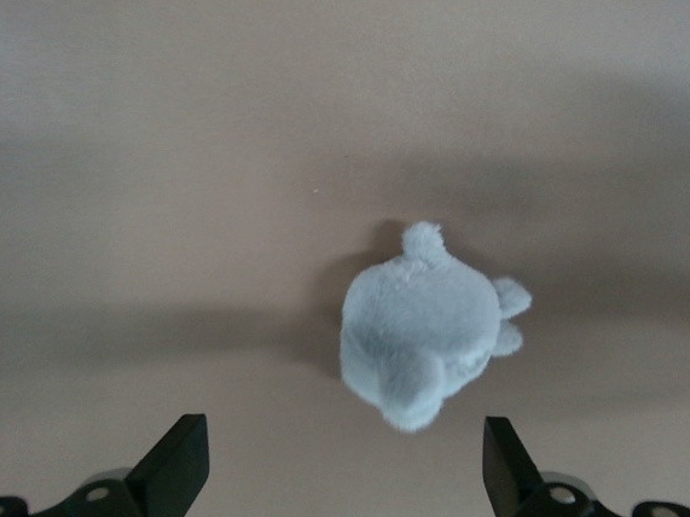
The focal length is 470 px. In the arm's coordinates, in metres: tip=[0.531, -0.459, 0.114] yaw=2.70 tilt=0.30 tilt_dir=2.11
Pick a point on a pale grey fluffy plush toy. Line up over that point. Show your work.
Pale grey fluffy plush toy: pixel (425, 321)
Going straight down, the gripper lands at: (306, 326)
Gap right in the image: about 0.049 m
Gap up in the image: about 0.020 m
Image right, in the arm's axes = (cos(yaw), sin(yaw)) = (cos(2.70), sin(2.70)) = (-0.904, 0.427)
Image up, in the arm's axes = (-sin(yaw), cos(yaw)) = (-0.427, -0.904)
Move = gap right * image right + gap up * image up = 0.049 * (-0.904, 0.427) + 0.020 * (-0.427, -0.904) = (-0.053, 0.003) m
Goal = tip + move = (0.531, -0.459) + (-0.053, 0.003) = (0.478, -0.456) m
Length of the move = sqrt((-0.053)^2 + 0.003^2) = 0.053 m
Lined up to begin with (within 0.02 m)? 0.053 >= 0.02, so no
